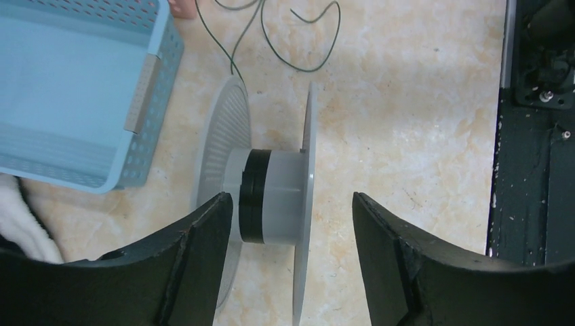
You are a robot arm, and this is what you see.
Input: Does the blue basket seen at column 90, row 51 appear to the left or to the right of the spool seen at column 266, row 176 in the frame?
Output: Left.
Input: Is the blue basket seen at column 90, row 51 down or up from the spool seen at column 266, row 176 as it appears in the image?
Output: Up.
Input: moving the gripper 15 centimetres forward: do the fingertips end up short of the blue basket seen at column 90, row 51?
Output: Yes.
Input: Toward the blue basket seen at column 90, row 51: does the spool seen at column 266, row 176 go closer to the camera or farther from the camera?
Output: Farther.
